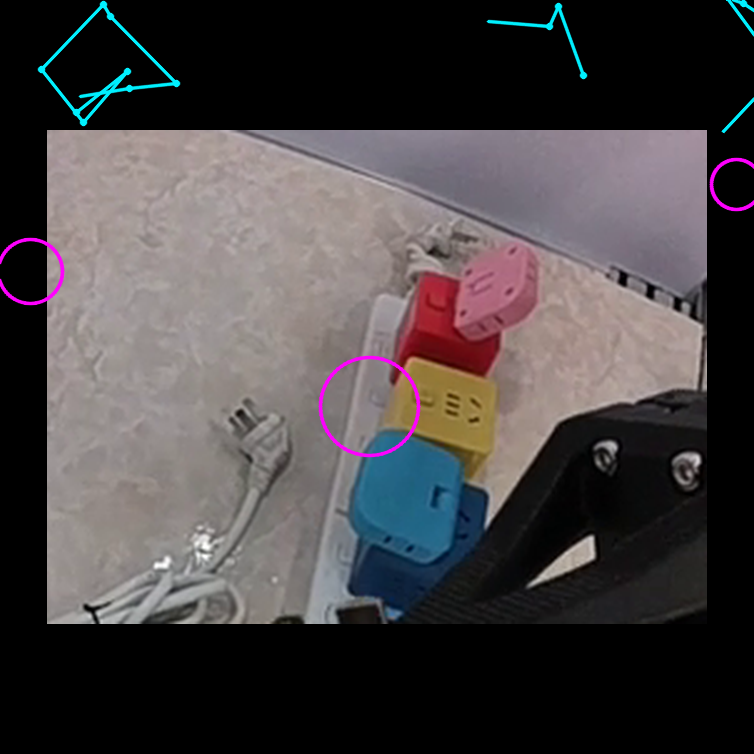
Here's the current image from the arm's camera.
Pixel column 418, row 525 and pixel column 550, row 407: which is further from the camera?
Pixel column 550, row 407
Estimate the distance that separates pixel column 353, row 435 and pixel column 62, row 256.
27.3 cm
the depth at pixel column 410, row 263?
73.9 cm
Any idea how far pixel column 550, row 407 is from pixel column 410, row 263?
17.1 cm
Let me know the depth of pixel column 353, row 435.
61.2 cm
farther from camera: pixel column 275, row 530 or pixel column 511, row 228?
Pixel column 511, row 228
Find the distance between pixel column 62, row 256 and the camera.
66.5 cm
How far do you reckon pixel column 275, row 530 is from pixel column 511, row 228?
48.0 cm
